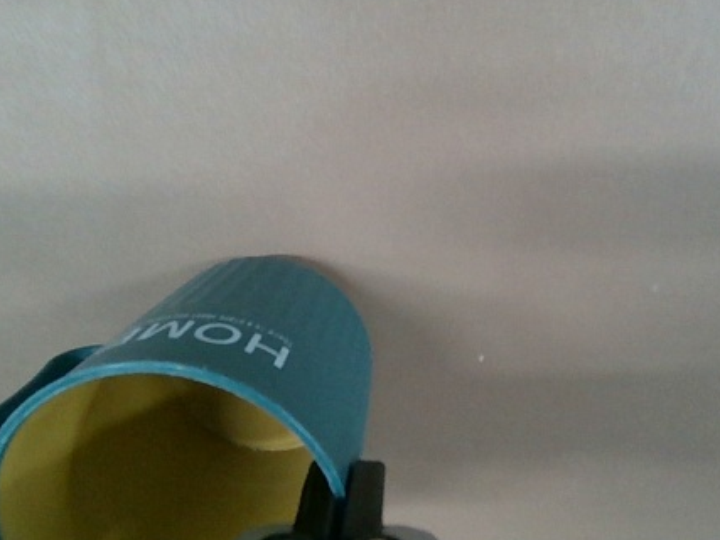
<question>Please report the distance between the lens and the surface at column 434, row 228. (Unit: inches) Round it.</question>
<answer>around 9 inches</answer>
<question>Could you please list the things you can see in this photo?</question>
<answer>A mug and black gripper fingers</answer>
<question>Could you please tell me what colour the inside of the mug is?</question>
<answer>Yellow</answer>
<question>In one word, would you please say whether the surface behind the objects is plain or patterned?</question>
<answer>Plain</answer>
